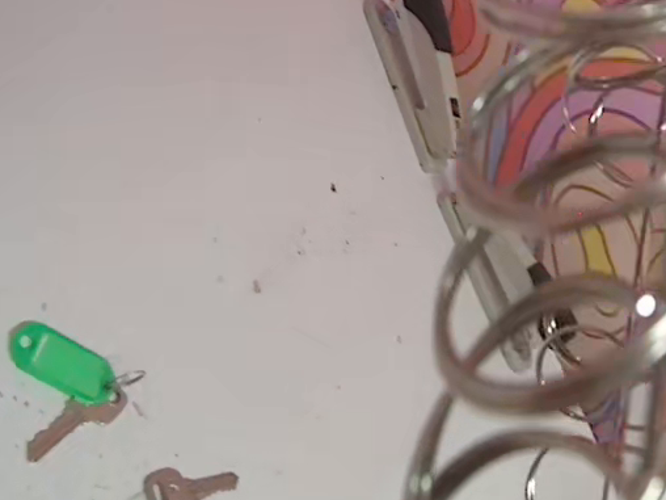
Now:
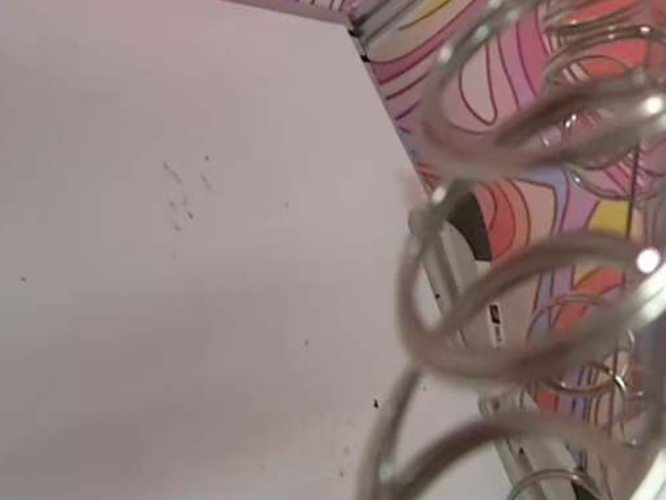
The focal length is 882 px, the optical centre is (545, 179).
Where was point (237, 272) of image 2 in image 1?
[182, 37]
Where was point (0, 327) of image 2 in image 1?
out of view
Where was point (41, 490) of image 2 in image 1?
out of view
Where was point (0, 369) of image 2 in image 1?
out of view
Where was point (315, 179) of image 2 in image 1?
out of view
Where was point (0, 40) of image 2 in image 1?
out of view
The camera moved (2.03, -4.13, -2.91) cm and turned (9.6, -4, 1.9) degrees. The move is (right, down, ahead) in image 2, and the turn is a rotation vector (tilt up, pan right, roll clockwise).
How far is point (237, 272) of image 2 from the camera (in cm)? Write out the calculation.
Same point in image 1: (182, 37)
Lens distortion: small, but non-square pixels can throw off triangulation
Depth ≈ 60.2 cm
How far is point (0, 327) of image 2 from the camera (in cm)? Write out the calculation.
Same point in image 1: out of view, so can't triangulate
Depth ≈ 44.5 cm
